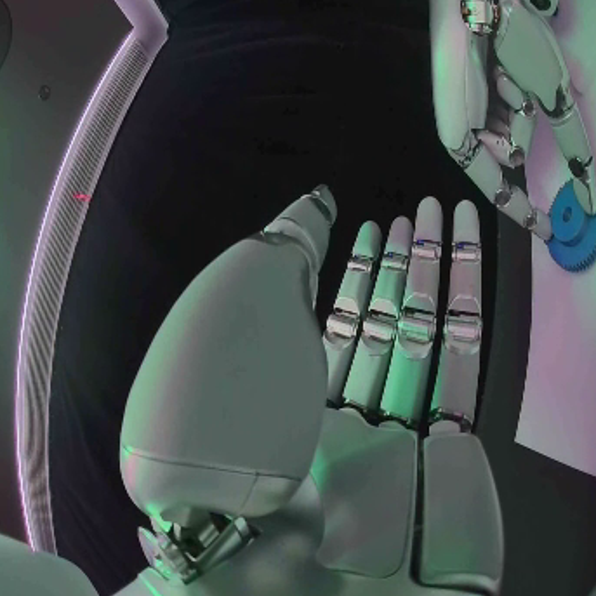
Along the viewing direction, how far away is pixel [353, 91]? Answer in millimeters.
Approximately 665 mm
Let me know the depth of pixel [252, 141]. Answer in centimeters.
Approximately 72 cm
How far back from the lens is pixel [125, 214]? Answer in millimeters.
Approximately 824 mm
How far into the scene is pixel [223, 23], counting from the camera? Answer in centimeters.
Approximately 86 cm
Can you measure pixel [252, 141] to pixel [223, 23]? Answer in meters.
Approximately 0.77 m
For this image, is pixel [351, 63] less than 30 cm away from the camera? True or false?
False
